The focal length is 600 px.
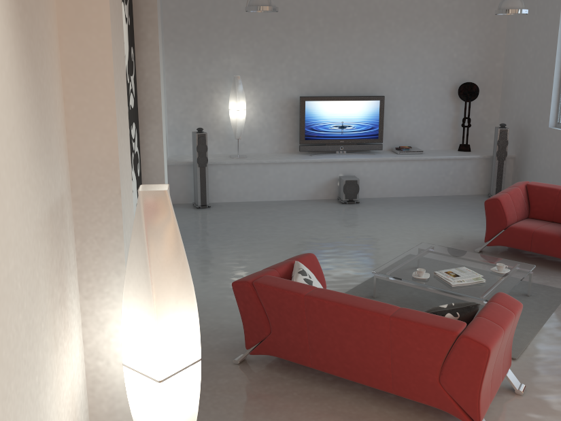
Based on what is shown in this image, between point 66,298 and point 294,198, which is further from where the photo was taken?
point 294,198

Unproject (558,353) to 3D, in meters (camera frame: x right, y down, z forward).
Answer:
(2.16, 1.11, 4.70)

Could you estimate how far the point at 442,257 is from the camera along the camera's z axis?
235 inches

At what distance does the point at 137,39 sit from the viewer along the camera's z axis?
4997 mm

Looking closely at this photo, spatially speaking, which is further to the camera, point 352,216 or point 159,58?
point 352,216

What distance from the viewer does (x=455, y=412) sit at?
143 inches

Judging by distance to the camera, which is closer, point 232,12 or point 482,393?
point 482,393

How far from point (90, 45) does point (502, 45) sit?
29.1ft

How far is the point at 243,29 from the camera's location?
30.2 ft

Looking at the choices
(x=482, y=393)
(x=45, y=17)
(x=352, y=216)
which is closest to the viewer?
(x=45, y=17)

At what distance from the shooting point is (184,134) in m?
9.50

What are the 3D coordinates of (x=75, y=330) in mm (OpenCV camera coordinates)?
(-847, 494, 2517)

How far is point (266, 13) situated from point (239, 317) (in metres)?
5.54

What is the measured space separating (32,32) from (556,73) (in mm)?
8146

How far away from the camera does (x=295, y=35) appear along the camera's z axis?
30.6ft

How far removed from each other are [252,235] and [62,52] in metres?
5.39

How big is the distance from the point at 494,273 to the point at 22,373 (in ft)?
15.2

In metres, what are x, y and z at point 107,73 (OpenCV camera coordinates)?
(-0.69, -0.54, 2.38)

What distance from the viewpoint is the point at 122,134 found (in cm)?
258

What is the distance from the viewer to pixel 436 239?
7.47 metres

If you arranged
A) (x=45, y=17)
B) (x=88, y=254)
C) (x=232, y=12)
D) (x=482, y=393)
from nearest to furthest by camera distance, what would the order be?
(x=45, y=17) < (x=88, y=254) < (x=482, y=393) < (x=232, y=12)

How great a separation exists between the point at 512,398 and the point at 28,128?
11.7 ft

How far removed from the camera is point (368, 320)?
3.73m
